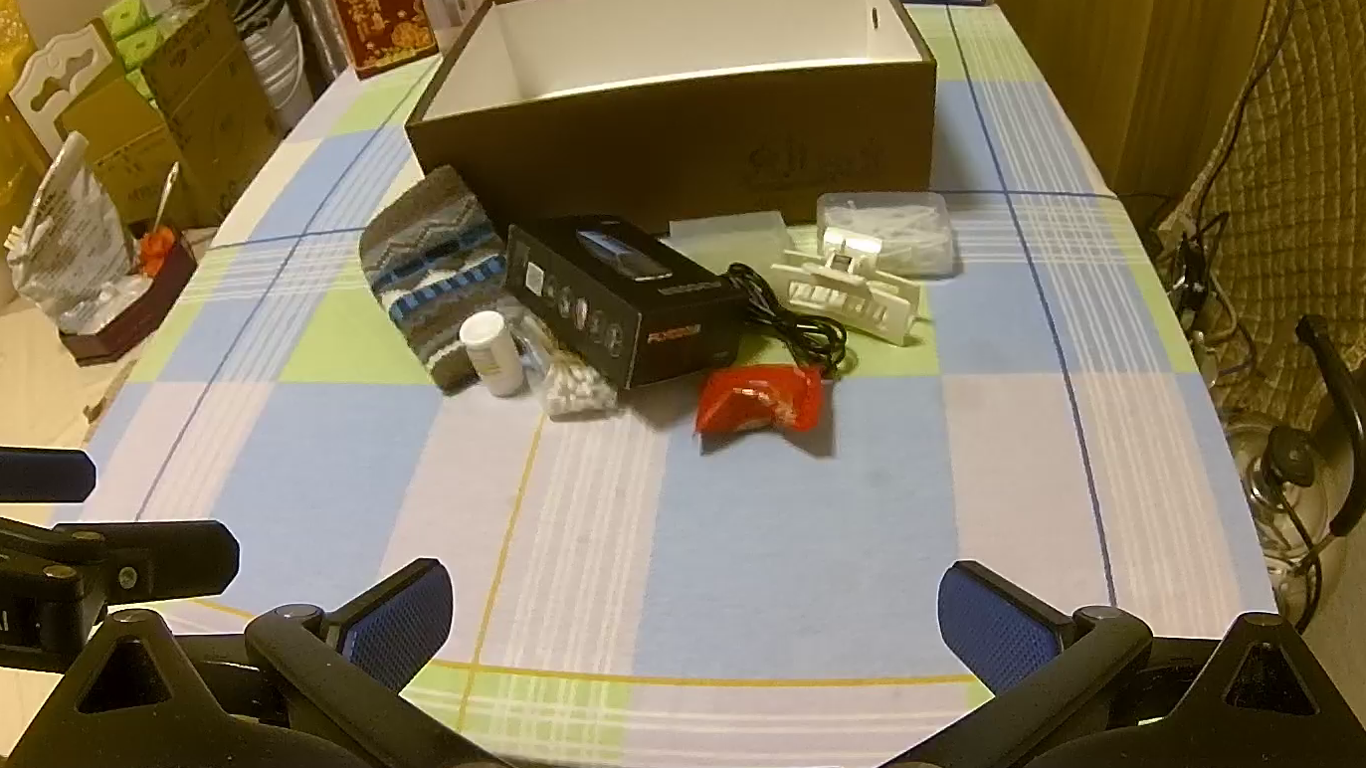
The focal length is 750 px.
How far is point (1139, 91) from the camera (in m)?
0.852
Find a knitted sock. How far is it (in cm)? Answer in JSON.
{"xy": [433, 272], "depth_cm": 46.3}
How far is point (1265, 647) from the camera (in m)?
0.066
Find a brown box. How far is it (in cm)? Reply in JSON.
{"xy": [679, 147], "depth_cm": 45.0}
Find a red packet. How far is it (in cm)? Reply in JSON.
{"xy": [756, 396], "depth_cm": 36.9}
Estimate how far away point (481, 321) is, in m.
0.410
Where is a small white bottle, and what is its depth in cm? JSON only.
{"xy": [492, 352], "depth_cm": 40.5}
